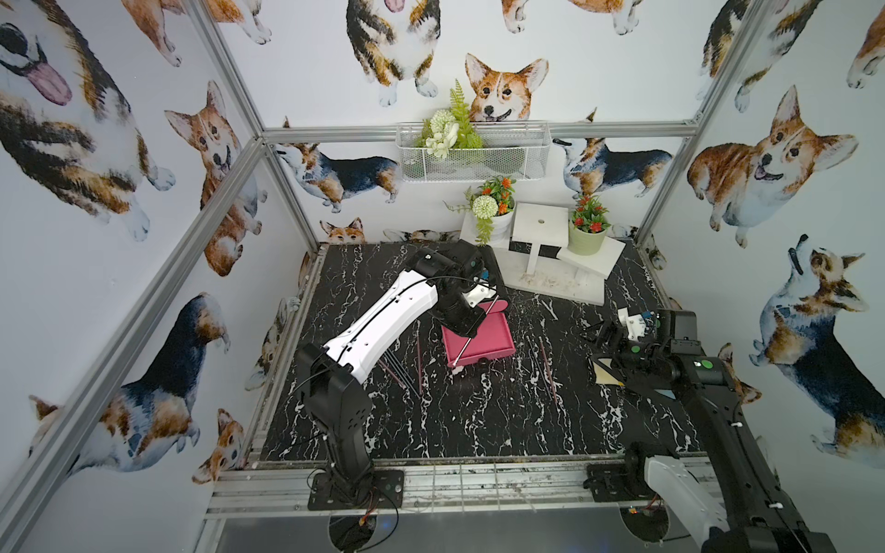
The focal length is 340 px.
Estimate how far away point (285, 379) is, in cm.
92.6
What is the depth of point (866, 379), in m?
0.58
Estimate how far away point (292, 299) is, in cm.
112.2
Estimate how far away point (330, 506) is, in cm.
73.1
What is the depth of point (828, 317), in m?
0.64
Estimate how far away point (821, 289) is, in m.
0.66
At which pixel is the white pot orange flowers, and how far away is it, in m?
(492, 206), 0.876 m
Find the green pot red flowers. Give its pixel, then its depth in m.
(588, 224), 0.908 m
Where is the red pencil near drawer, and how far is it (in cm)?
(418, 348), 97.5 cm
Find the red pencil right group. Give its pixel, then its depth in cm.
(549, 376), 91.7 cm
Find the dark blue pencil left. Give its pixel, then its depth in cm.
(407, 379), 91.4 cm
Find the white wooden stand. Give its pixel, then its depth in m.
(549, 266), 1.141 m
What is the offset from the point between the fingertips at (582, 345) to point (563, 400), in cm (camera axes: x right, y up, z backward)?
-1.1, -16.2, -10.8
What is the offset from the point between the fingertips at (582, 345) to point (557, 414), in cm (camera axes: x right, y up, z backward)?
-3.4, -19.0, -8.8
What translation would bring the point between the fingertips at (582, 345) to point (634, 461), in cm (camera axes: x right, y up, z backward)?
7.0, -20.8, 9.3
